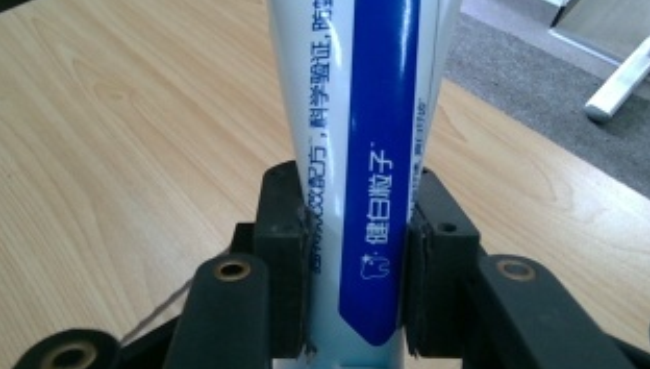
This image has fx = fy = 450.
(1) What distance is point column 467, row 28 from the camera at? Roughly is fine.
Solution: About 142 centimetres.
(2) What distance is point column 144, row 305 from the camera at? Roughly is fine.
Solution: About 25 centimetres.
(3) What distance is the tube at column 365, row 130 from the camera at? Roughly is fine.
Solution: About 8 centimetres.
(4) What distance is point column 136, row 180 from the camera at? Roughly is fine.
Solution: About 29 centimetres.
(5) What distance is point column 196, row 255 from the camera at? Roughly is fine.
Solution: About 27 centimetres.
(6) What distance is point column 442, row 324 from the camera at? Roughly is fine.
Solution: About 8 centimetres.
